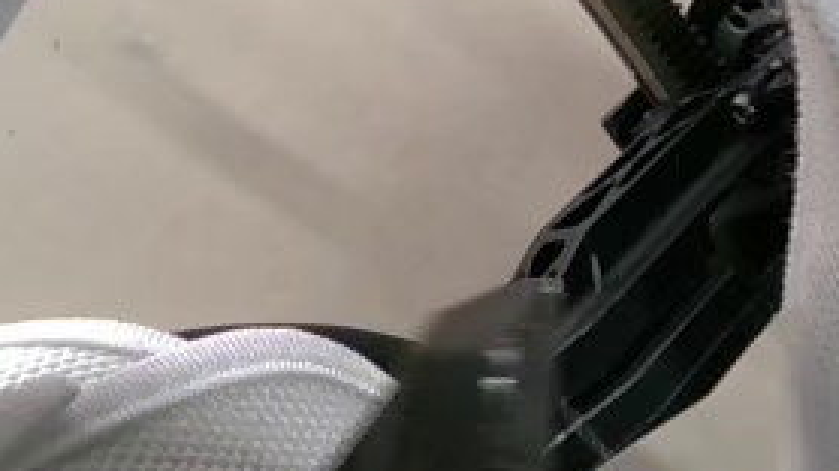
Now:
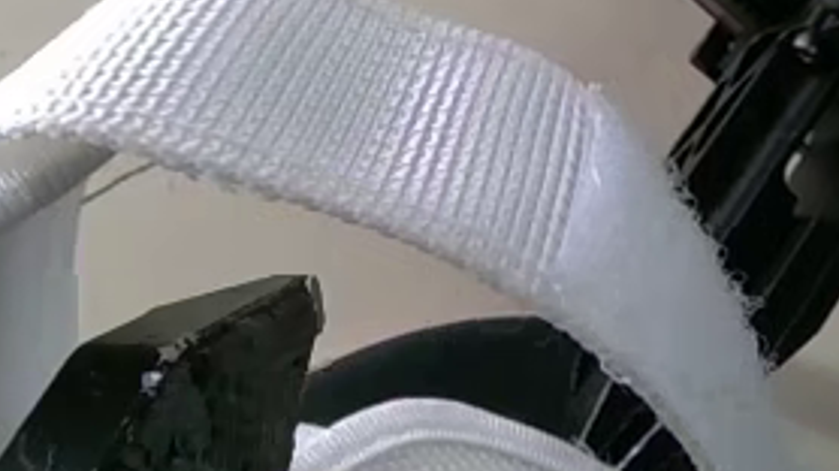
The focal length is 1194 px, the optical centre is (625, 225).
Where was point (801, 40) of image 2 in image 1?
[741, 98]
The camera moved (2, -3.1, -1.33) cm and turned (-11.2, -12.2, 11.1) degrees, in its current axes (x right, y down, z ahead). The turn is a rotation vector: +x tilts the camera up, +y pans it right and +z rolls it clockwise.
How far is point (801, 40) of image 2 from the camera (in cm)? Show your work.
Match in image 1: (741, 98)
Lens distortion: small
Without the rotation = (741, 98) rotated by (11.2, 12.2, -11.1) degrees = (964, -205)
Parallax in y = -205 - 40 = -245 px
Pixels from centre = -205 - 225 = -430 px
Depth = (focal length × move down - pixels from centre × move ahead) / parallax = (1194 × (-3.1) - (-430) × (-1.33)) / (-245) = (-3701.4 - 571.9) / (-245) = -4273.3 / (-245) = 17.4 cm
